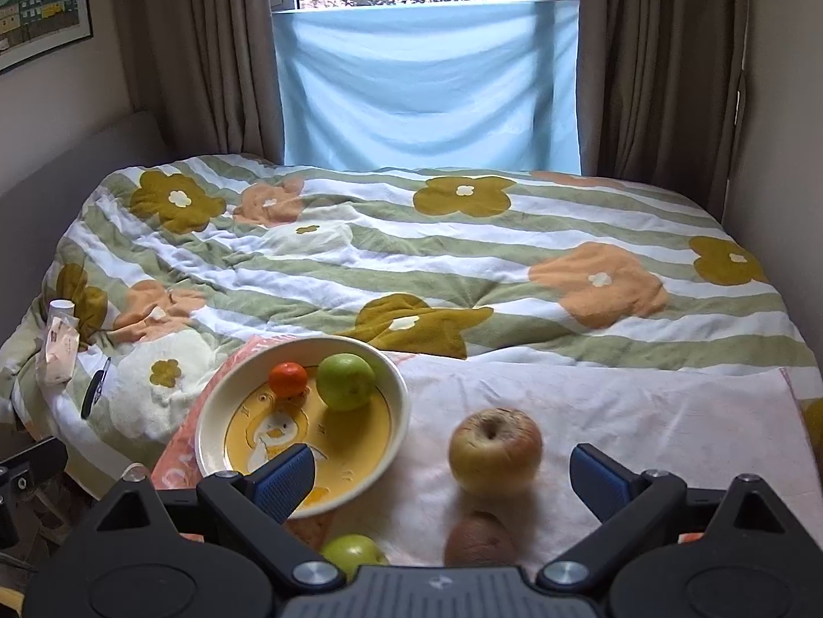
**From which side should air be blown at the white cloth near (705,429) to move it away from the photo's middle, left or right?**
left

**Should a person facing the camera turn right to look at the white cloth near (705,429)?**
no

